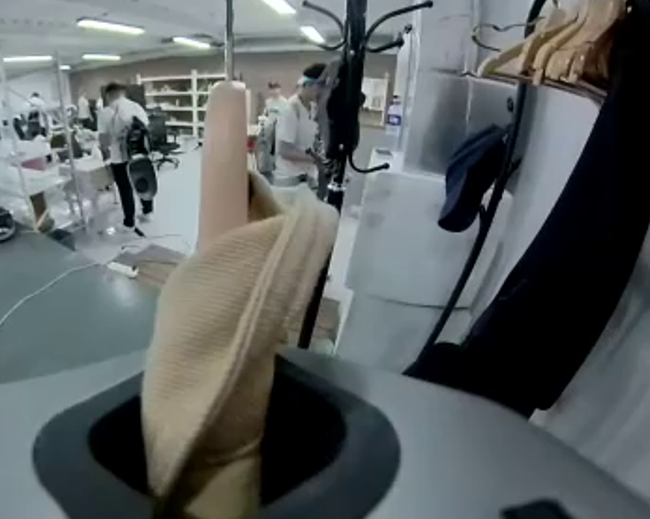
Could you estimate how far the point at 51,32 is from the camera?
221.2 cm

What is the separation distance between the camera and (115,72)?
3.88 metres

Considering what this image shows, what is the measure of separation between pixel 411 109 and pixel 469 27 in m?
0.33

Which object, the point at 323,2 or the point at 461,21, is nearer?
the point at 461,21

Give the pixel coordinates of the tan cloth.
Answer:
(229, 334)

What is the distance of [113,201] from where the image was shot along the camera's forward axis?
2903 millimetres

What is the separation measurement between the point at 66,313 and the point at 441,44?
2.25m

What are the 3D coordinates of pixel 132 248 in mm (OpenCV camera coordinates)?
(-1801, -43, 2276)

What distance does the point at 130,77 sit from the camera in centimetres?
402.8

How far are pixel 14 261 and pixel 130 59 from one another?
4.92 metres

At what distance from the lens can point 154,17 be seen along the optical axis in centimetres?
269.2

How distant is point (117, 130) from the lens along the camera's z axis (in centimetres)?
200.2

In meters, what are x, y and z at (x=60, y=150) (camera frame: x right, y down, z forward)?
(-2.549, -0.996, 1.825)

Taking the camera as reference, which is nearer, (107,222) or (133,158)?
(133,158)

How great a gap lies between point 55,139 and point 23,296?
1.70 m

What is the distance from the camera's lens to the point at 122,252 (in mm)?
2115

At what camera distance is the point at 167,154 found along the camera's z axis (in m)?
4.66

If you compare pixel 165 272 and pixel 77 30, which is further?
pixel 77 30
